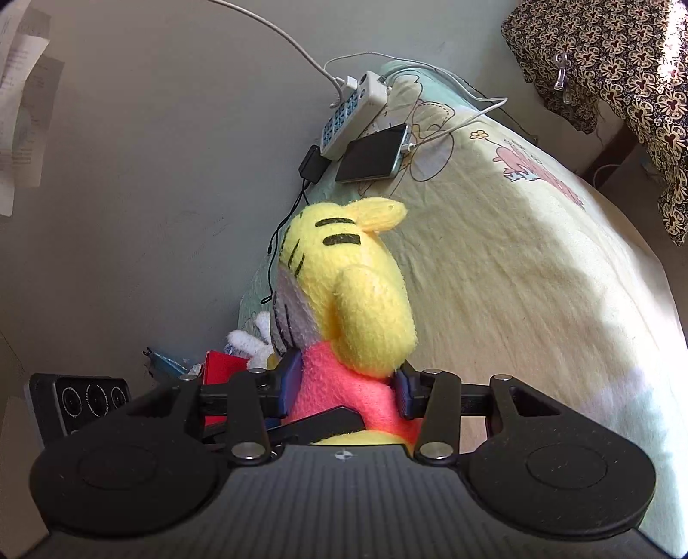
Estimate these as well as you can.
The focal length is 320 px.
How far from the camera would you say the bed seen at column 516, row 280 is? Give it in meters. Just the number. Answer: 0.189
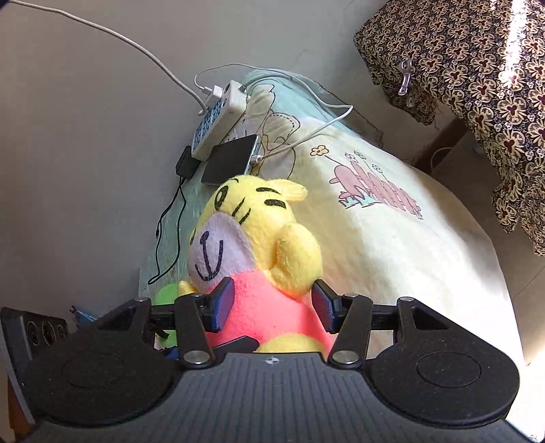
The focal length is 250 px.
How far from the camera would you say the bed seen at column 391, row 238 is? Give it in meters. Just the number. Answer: 0.160
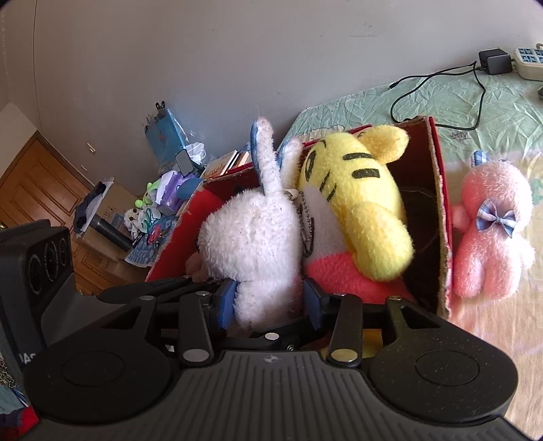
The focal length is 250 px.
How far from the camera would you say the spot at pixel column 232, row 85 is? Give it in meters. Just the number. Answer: 0.647
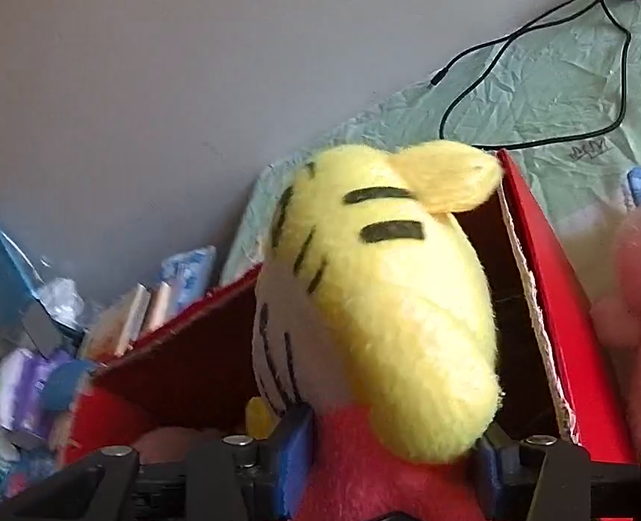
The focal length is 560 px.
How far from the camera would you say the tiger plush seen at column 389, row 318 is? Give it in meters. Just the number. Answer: 0.122
